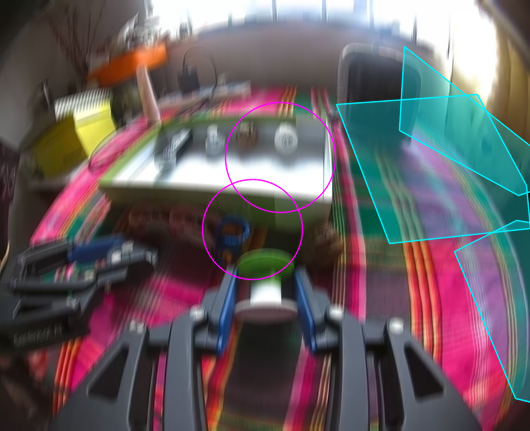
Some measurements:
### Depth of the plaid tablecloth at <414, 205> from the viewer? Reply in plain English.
The range from the camera to the plaid tablecloth at <414, 205> is 161 millimeters.

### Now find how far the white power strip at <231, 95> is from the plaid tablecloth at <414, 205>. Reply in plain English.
The Euclidean distance from the plaid tablecloth at <414, 205> to the white power strip at <231, 95> measures 411 millimeters.

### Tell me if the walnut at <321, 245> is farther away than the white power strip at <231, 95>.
No.

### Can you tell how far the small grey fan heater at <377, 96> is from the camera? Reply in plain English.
The small grey fan heater at <377, 96> sits 193 millimeters from the camera.

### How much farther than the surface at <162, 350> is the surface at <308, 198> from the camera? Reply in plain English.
The surface at <308, 198> is more remote from the camera than the surface at <162, 350> by 62 millimeters.

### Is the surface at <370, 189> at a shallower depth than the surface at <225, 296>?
No.

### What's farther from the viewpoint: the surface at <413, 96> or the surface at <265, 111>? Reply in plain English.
Between the surface at <413, 96> and the surface at <265, 111>, the one lying at greater depth is the surface at <265, 111>.

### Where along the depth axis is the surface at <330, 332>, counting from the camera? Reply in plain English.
The z-distance from the camera to the surface at <330, 332> is 70 millimeters.

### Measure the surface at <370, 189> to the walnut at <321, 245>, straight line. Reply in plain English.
A straight line from the surface at <370, 189> to the walnut at <321, 245> would be 101 millimeters long.

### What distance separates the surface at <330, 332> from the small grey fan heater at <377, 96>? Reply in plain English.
The estimated distance from the small grey fan heater at <377, 96> to the surface at <330, 332> is 267 millimeters.

